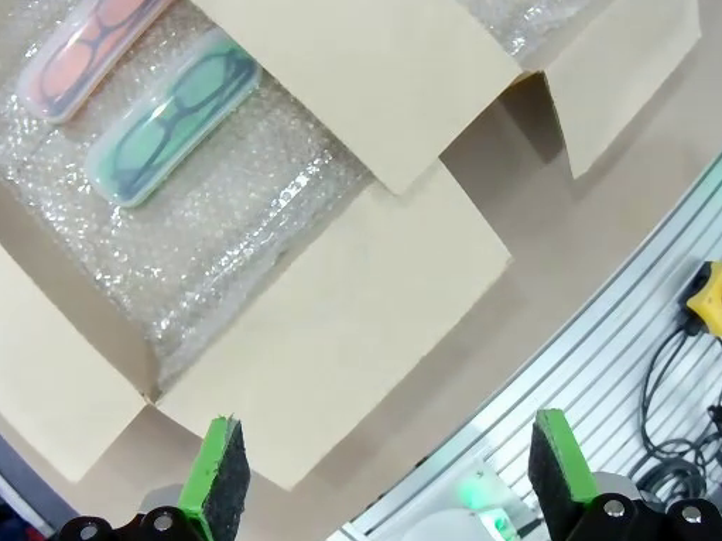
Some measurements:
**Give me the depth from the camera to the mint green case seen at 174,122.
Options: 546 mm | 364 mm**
364 mm

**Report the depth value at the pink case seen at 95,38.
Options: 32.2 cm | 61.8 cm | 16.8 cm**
32.2 cm

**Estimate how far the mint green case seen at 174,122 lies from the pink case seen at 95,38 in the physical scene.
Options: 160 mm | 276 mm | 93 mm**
93 mm

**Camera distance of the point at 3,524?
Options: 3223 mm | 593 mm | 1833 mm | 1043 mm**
1043 mm

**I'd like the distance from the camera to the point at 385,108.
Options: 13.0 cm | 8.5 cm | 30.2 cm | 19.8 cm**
30.2 cm

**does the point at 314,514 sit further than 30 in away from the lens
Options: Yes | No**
No

